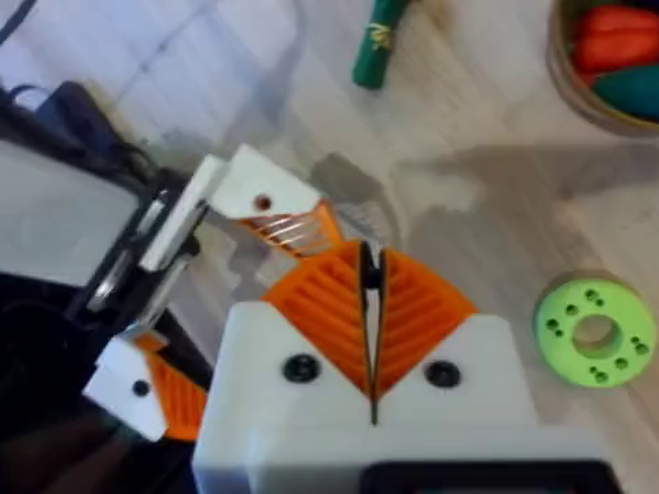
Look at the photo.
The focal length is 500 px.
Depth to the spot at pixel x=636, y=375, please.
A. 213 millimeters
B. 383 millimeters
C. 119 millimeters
B
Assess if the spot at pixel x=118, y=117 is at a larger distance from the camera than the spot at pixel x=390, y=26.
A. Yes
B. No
A
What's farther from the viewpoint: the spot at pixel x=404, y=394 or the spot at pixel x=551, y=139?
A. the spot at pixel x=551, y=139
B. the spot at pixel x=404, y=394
A
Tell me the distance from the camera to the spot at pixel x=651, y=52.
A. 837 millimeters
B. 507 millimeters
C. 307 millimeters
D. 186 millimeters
C
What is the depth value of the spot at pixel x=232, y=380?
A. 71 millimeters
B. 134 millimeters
B
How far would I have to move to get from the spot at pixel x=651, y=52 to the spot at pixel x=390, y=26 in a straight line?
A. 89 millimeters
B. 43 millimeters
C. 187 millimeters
C
